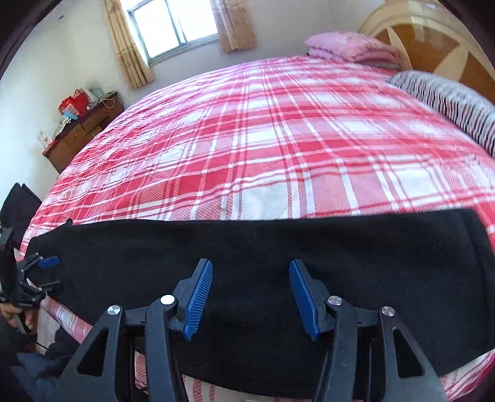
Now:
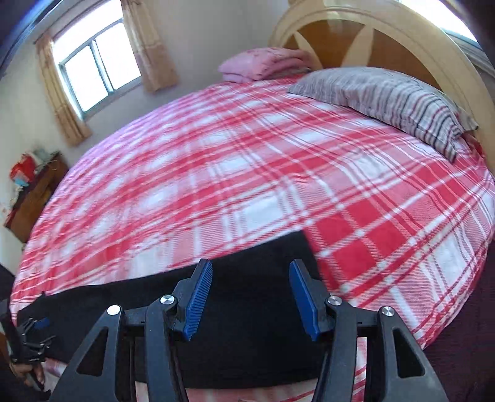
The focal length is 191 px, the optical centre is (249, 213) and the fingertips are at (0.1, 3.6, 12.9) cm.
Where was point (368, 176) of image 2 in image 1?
[485, 183]
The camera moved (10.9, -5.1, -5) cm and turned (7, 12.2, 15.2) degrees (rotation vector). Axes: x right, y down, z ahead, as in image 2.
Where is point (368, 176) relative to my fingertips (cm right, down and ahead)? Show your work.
Match in image 1: (485, 183)
Lens distortion: too large to triangulate
Depth by eye ≈ 20.5 cm
Right of the camera ≈ 15.1 cm
Down from the camera ≈ -4.7 cm
From the fingertips = (right, down, depth) − fingertips = (15.1, -4.7, 20.5) − (0.1, 3.6, 12.9) = (15.0, -8.3, 7.6) cm
Is that point where the fingertips would close? no
